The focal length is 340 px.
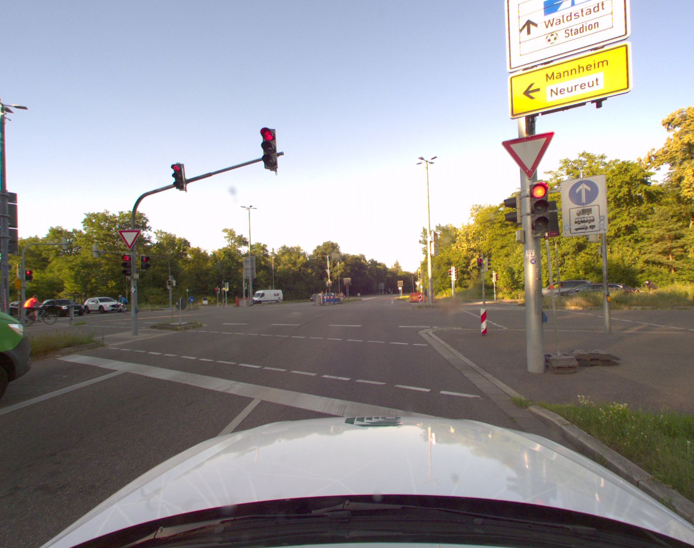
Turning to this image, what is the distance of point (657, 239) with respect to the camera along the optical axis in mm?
34764

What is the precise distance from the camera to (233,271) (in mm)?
67676

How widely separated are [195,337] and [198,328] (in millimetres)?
3860

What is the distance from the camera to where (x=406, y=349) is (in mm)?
8288

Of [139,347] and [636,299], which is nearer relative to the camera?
[139,347]

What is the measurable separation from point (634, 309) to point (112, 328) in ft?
83.2

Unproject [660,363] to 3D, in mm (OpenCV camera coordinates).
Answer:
(5415, 1535, 5499)

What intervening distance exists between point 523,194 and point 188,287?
6945 centimetres

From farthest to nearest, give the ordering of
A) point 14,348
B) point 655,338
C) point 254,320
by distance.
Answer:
point 254,320 → point 655,338 → point 14,348

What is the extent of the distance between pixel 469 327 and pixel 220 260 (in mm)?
73349

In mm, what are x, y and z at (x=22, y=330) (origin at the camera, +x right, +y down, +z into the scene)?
(-4838, 856, 5412)

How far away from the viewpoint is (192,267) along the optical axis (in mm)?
68431

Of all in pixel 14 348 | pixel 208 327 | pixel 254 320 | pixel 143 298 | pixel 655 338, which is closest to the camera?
pixel 14 348

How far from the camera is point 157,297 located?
64383 millimetres

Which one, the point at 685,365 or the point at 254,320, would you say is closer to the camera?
the point at 685,365

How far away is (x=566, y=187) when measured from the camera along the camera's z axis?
5.37 metres

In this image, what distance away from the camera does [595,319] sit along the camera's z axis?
12367 mm

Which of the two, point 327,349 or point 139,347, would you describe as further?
point 139,347

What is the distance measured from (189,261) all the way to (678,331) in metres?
72.7

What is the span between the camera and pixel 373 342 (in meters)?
9.42

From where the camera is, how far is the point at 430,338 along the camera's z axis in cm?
977

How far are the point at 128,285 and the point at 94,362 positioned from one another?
226 feet

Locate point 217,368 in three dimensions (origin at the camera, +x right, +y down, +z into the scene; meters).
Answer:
(-2.56, 1.87, 6.93)
